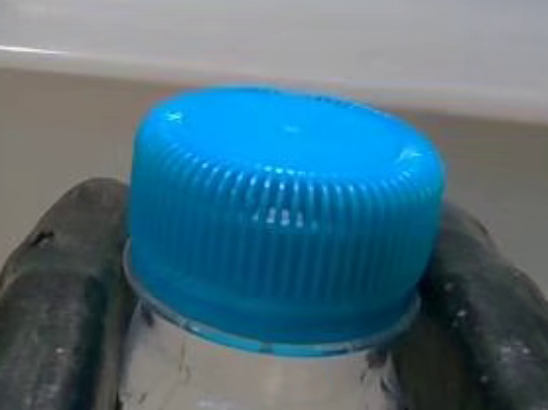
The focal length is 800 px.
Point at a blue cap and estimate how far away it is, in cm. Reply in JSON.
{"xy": [284, 211], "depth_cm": 6.4}
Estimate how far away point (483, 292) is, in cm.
6.9
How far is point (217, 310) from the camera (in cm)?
6.9
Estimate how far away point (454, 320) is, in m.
0.068
